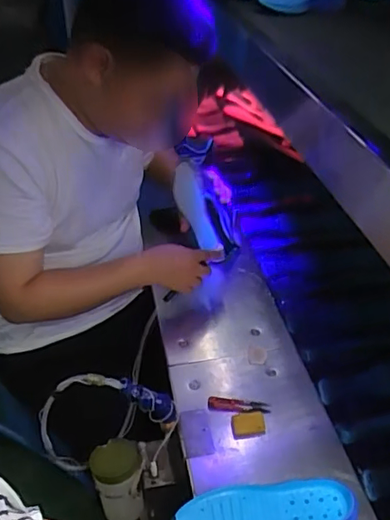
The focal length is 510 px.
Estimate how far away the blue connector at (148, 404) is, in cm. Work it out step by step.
Edge pixels: (120, 391), (176, 412)
True size ~ 8.8 cm
Apparent size = sqrt((176 - 120)**2 + (412 - 391)**2) = 60 px
Depth = focal length * true size / apparent size = 510 * 8.8 / 60 = 74.8 cm
